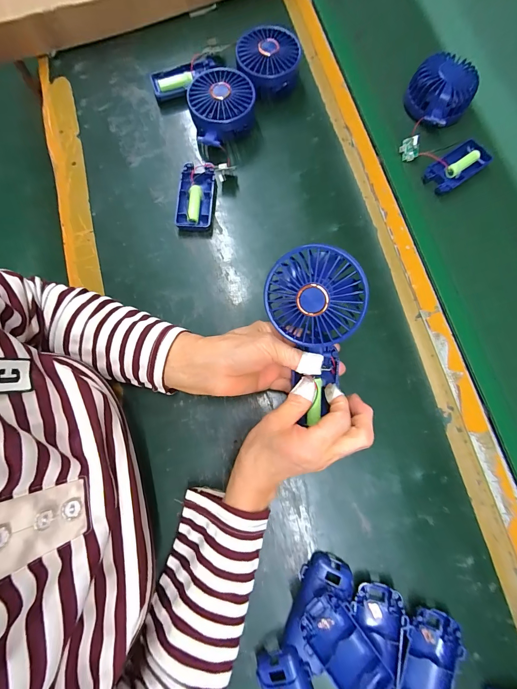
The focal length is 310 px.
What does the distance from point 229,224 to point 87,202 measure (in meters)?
0.199

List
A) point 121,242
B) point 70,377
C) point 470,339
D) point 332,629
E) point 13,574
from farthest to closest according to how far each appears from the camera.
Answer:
point 470,339 → point 121,242 → point 332,629 → point 70,377 → point 13,574

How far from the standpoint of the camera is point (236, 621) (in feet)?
0.825

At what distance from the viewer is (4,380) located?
197 millimetres

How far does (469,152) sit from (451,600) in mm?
543

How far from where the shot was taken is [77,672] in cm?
18.5

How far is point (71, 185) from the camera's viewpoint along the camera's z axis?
420 millimetres

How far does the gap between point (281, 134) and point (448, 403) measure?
1.376ft

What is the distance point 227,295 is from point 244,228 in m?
0.098

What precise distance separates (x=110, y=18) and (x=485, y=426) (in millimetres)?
749

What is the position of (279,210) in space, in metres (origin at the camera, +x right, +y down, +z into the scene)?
(0.027, -0.176, 0.401)

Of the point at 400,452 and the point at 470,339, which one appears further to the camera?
the point at 470,339

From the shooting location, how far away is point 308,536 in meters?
0.315

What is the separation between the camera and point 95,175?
42.1cm

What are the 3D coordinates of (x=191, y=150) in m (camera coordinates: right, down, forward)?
(-0.093, -0.270, 0.426)

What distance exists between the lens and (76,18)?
0.434m

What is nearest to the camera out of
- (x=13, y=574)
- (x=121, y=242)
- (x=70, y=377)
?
(x=13, y=574)

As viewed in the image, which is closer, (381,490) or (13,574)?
(13,574)

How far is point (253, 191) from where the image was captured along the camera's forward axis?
0.416 metres

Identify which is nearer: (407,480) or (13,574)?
(13,574)

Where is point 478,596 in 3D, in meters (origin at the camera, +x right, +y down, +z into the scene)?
(0.218, 0.249, 0.302)

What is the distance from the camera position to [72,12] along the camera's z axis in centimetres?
42.8

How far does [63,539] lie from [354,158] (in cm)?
50.9
